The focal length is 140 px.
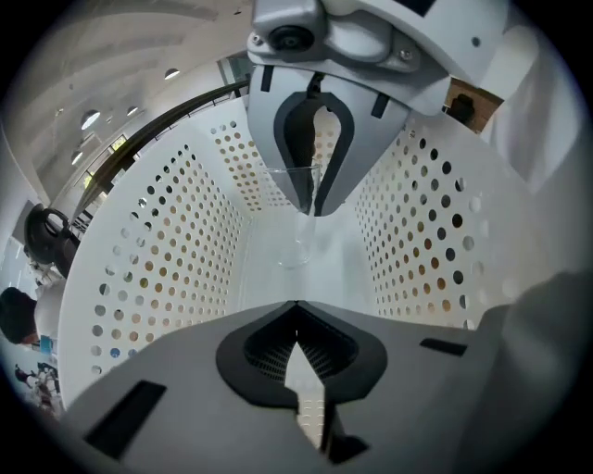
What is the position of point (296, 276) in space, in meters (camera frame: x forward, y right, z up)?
(0.245, 0.005, -0.076)

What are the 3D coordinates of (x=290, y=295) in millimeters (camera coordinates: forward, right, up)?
(231, -7, -107)

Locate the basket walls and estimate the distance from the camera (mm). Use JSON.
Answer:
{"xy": [166, 240], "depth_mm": 123}

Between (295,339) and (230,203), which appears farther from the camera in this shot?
(230,203)

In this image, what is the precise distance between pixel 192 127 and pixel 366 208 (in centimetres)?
29.2

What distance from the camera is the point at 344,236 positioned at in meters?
0.258

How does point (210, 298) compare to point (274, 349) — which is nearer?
point (274, 349)

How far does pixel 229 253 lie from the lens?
24.7 cm

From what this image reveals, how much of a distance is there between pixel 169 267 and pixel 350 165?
0.197 metres

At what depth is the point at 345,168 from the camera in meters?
0.078

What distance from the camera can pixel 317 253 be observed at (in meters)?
0.256

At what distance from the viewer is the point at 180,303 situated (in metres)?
0.131

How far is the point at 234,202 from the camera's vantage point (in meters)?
0.264

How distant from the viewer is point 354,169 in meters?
0.077

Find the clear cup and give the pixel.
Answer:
(297, 237)

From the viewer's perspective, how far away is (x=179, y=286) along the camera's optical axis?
13.4 cm

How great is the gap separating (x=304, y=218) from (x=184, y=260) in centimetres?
15.8

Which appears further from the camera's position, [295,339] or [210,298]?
[210,298]

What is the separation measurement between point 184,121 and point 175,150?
40mm
